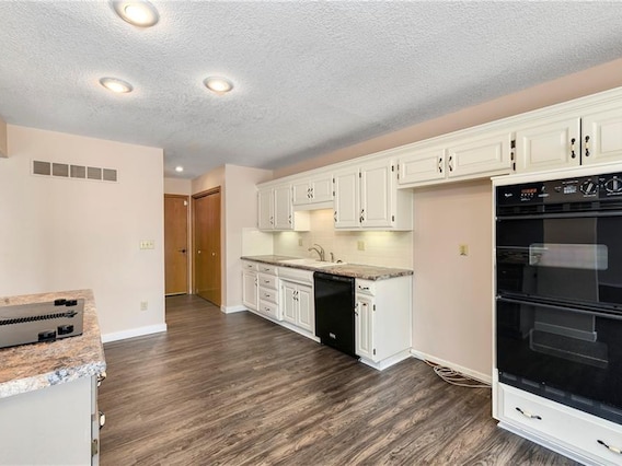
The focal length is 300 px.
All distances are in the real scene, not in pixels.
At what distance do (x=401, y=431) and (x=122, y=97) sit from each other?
339cm

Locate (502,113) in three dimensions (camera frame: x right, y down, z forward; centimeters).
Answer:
(162, -102, 265)

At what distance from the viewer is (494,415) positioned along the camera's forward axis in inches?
85.5

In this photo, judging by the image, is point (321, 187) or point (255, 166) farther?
point (255, 166)

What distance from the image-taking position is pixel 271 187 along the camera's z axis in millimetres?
4873

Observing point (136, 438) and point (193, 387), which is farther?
point (193, 387)

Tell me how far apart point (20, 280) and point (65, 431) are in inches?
128

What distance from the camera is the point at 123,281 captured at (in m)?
3.77

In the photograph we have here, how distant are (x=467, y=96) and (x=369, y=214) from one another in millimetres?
1376

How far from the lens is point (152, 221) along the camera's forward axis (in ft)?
13.0

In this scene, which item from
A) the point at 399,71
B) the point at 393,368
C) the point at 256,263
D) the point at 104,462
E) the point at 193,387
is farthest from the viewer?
the point at 256,263

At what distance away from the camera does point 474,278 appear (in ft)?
9.30

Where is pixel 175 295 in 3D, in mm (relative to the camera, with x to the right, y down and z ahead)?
(-2896, 1341, 6308)

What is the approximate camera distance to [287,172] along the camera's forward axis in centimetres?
518

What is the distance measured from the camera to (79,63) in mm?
1978

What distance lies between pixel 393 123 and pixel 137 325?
13.1ft

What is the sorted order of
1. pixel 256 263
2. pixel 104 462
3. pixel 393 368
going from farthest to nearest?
pixel 256 263, pixel 393 368, pixel 104 462

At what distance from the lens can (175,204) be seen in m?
6.34

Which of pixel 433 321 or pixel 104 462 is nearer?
pixel 104 462

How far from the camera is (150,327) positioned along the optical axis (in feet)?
13.0

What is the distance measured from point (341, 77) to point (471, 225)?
177 centimetres

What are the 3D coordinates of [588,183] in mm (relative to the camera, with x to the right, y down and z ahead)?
(1574, -284, 1792)

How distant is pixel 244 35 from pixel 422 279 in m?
2.72
